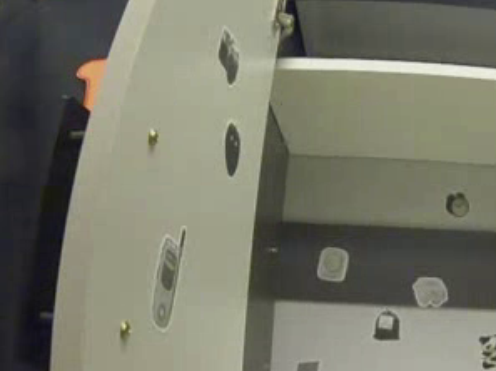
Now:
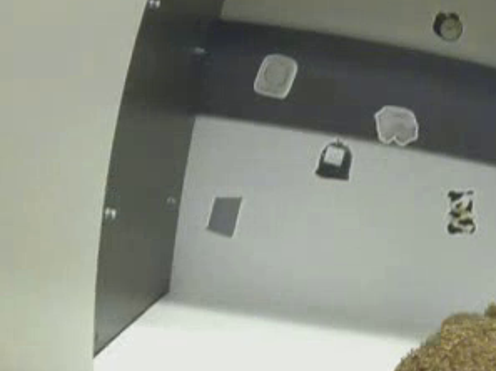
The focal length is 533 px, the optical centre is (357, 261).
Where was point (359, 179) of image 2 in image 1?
[407, 337]
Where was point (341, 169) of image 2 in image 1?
[392, 332]
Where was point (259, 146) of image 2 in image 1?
[327, 320]
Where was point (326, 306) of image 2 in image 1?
out of view
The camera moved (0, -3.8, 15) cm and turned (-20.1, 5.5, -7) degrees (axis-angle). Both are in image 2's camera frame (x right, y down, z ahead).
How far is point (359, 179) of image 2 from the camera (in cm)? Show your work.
Match in image 1: (407, 337)
Lens distortion: too large to triangulate
Estimated depth: about 55.0 cm
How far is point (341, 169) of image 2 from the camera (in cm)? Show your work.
Match in image 1: (392, 332)
Lens distortion: too large to triangulate
Estimated depth: about 54.6 cm
